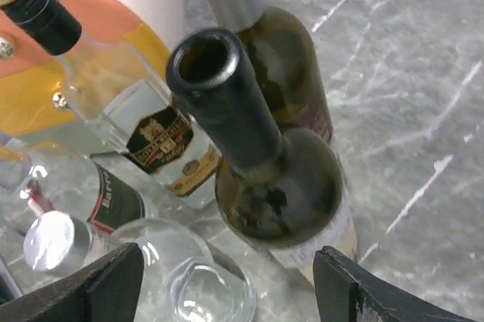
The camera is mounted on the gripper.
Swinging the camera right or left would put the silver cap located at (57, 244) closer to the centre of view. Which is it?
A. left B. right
A

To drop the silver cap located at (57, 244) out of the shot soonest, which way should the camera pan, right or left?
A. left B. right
B

